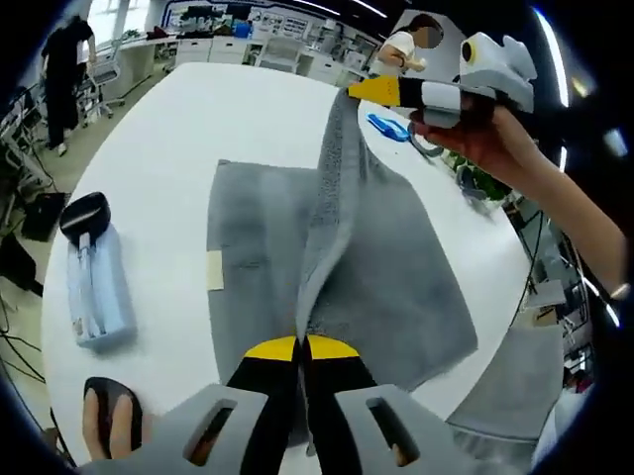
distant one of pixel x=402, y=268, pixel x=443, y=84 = pixel x=402, y=268
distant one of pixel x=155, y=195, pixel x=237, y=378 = pixel x=155, y=195
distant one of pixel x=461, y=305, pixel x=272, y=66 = pixel x=272, y=66
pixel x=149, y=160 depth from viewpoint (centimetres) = 21.5
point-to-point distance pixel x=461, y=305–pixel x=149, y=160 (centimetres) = 54.1
